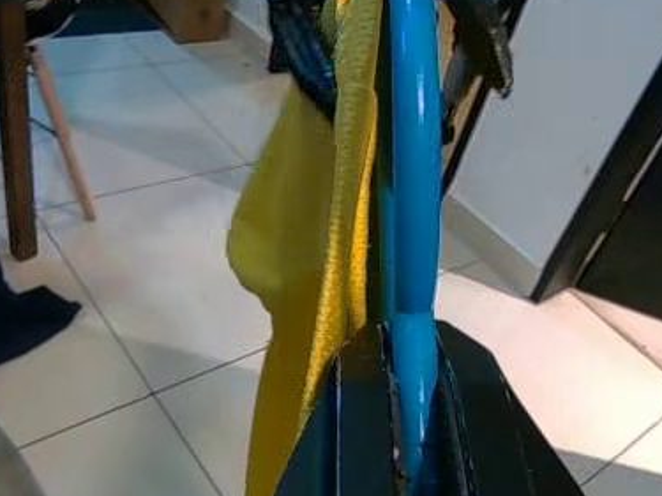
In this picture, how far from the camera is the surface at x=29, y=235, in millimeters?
approximately 1257 mm
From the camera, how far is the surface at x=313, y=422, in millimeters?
approximately 82 mm
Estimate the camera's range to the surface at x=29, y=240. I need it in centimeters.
approximately 126.4 cm
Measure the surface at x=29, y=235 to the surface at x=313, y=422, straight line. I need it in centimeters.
approximately 129.0 cm
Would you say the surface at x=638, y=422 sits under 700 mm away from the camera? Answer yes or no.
no
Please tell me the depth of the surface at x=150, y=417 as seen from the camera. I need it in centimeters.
approximately 110.0 cm
